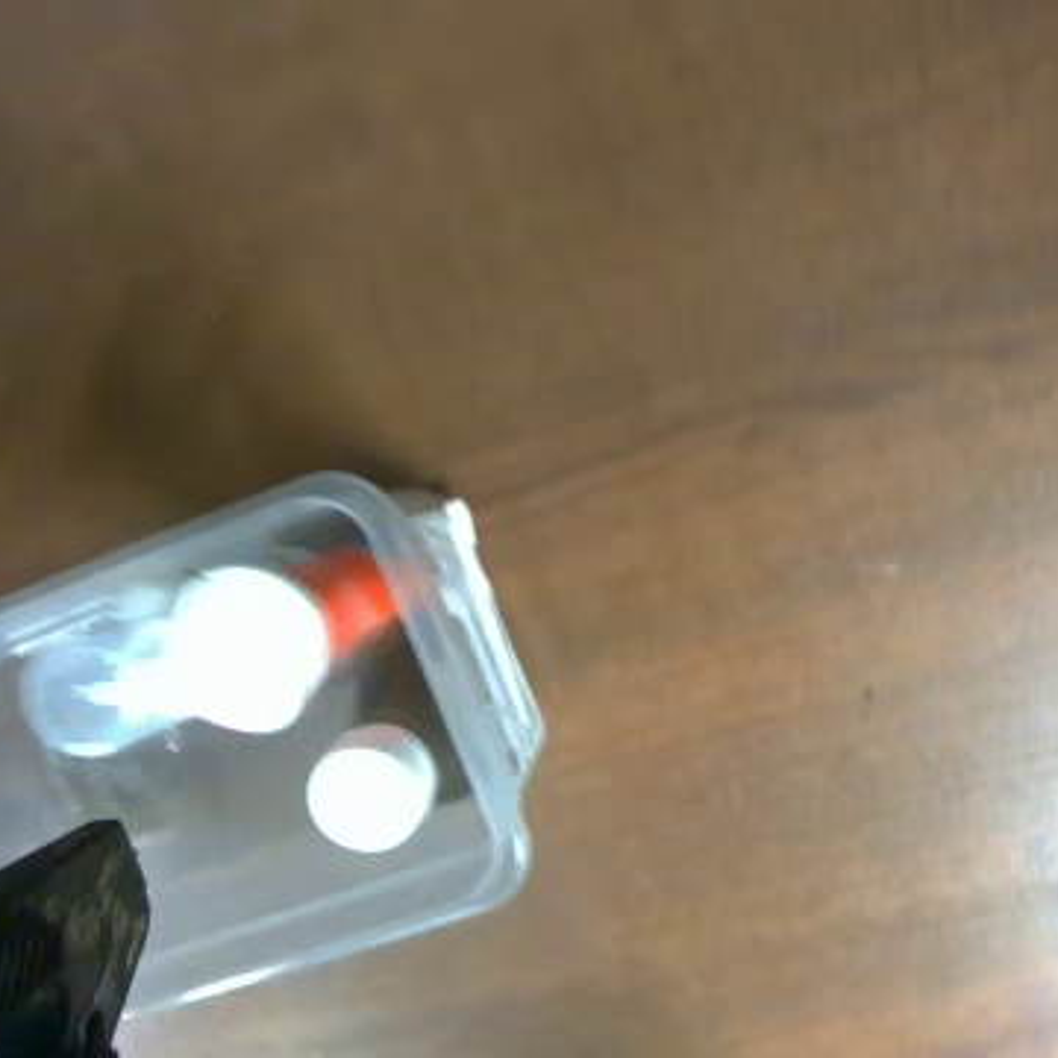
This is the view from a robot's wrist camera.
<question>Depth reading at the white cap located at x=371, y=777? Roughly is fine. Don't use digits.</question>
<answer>two hundred fifty-five millimetres</answer>
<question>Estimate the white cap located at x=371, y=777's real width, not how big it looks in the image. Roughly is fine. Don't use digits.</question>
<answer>thirty-five millimetres</answer>
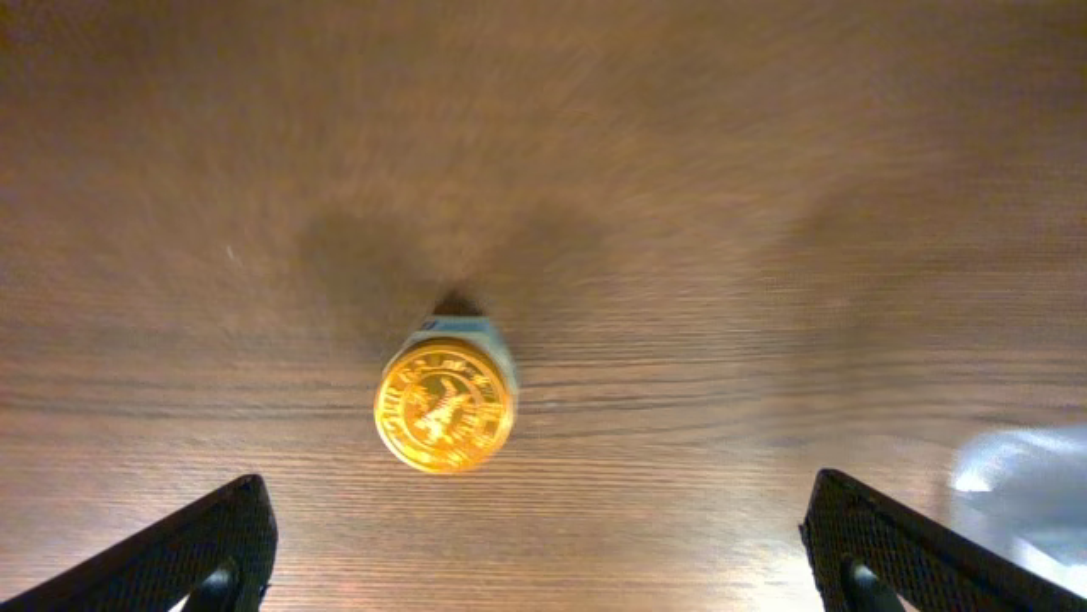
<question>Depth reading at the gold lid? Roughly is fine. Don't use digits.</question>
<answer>one hundred sixty-two millimetres</answer>
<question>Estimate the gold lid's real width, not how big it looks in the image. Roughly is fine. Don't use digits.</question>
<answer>forty millimetres</answer>
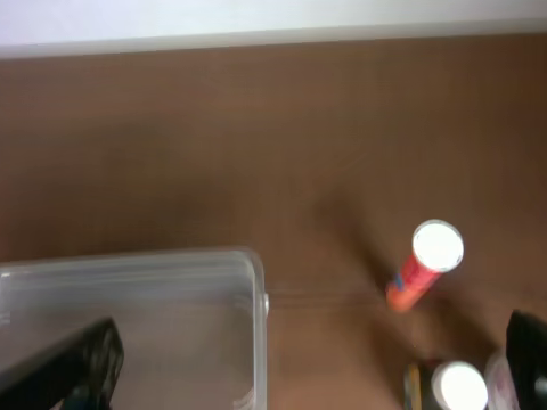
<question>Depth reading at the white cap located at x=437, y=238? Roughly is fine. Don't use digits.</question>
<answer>two hundred fifty-nine millimetres</answer>
